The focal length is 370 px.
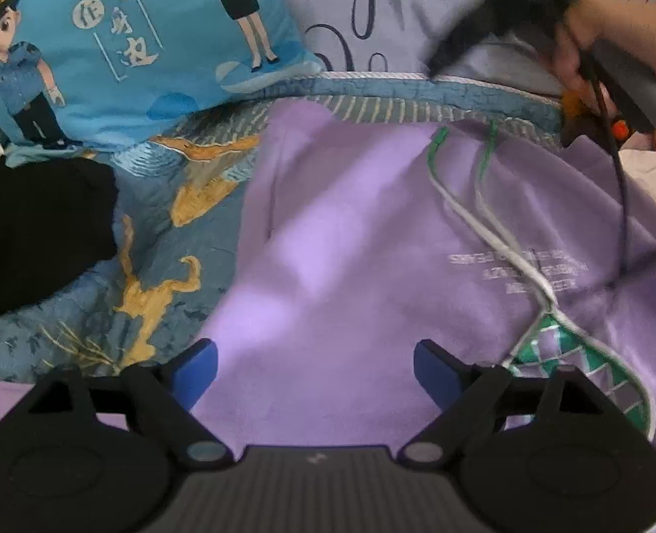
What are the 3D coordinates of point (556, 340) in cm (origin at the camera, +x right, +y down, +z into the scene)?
(14.1, 4.7, 19.3)

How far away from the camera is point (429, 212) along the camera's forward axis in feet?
0.818

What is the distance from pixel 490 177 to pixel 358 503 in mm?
296

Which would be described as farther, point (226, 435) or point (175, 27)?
point (175, 27)

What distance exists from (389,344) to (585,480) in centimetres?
14.6

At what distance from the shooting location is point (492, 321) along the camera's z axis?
7.87 inches

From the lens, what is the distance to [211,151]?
388 millimetres

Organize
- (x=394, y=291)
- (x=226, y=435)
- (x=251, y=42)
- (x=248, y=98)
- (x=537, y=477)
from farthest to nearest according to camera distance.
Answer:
(x=248, y=98), (x=251, y=42), (x=394, y=291), (x=226, y=435), (x=537, y=477)

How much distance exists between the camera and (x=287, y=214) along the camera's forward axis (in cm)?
24.4

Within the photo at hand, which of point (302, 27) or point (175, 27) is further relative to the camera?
point (302, 27)

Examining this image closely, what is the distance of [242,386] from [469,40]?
0.698 ft

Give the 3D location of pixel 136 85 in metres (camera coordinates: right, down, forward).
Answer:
(-0.196, -0.184, 0.307)

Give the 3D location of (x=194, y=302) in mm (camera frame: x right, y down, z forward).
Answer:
(-90, 25, 237)

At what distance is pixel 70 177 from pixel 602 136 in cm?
60.8

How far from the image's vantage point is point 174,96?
1.127 ft

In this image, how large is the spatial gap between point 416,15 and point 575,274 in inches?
15.86

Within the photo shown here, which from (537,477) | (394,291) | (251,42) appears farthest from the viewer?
(251,42)

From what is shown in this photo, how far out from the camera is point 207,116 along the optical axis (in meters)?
0.438

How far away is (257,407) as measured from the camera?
0.565ft

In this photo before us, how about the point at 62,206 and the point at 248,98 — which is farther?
the point at 248,98

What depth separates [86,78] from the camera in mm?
273

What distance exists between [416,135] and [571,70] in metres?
0.169

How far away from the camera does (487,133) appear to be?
330 mm
